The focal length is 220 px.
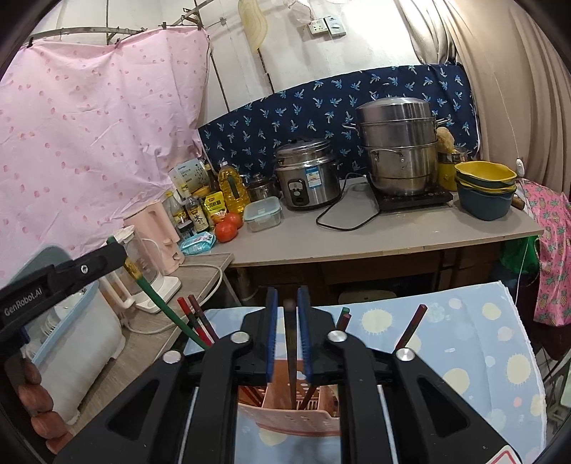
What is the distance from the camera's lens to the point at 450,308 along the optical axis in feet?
1.116

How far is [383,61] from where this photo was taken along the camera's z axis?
29.73 inches

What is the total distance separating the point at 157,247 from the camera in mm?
627

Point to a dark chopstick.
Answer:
(291, 353)

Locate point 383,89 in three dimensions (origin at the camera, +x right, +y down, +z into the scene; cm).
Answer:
(43.5, -67.6, 75.7)

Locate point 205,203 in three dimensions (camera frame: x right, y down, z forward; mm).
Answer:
(-377, -170, 966)

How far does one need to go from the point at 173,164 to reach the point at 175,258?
0.585m

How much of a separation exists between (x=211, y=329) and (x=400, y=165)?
66.9 centimetres

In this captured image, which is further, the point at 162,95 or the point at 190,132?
the point at 190,132

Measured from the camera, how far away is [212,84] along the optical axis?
101.3cm

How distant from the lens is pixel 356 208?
0.785m

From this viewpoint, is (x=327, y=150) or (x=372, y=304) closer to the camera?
(x=372, y=304)

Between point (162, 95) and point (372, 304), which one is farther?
point (162, 95)

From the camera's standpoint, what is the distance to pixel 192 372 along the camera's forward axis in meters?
0.063

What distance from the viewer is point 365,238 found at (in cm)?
60.4

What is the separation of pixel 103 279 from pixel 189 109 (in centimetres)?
97.2

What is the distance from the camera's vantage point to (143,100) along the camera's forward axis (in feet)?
2.337

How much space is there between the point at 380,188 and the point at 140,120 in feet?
3.498
